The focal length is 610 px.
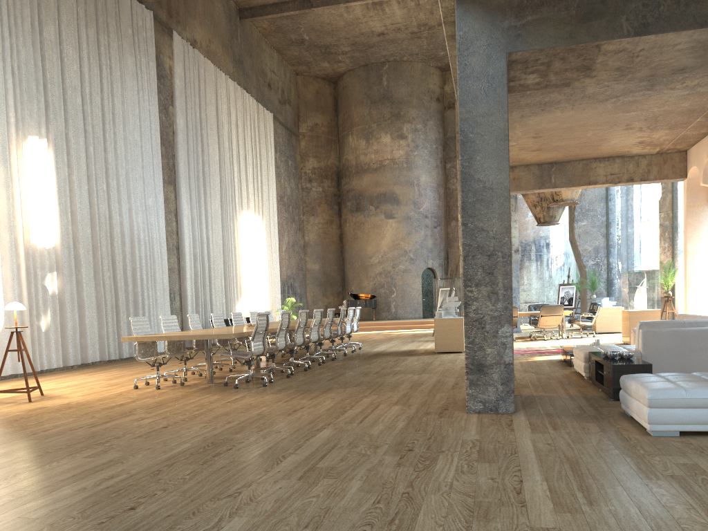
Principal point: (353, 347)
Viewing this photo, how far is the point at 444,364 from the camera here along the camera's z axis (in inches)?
405

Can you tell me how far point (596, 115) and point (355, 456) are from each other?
25.3 ft

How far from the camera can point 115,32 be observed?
1388 centimetres

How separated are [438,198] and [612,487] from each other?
83.4ft

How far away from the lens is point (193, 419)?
238 inches

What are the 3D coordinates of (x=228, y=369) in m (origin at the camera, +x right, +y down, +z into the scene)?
(-2.26, 0.39, 10.96)

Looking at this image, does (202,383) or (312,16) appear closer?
(202,383)

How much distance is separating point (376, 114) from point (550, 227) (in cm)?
900

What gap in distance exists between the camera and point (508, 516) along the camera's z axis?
2.99 meters

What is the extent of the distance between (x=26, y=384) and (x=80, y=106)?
7447mm

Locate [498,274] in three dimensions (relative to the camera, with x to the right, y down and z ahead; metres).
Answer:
(1.33, -0.68, 5.61)

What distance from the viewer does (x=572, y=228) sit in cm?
1913

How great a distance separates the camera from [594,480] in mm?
3503

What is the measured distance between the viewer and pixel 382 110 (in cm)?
2658

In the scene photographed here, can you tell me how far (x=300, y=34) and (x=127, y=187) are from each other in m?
12.8

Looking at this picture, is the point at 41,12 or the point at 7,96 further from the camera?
the point at 41,12

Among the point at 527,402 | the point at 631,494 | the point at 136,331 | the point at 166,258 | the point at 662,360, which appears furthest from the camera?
the point at 166,258

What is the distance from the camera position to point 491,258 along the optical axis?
5.61 meters

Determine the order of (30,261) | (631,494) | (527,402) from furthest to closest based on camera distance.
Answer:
1. (30,261)
2. (527,402)
3. (631,494)

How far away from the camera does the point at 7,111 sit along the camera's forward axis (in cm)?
1075

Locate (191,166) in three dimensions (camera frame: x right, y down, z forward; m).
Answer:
(-4.61, -5.14, 17.21)

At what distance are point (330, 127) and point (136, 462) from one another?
26.6m

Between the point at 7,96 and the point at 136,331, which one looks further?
the point at 7,96
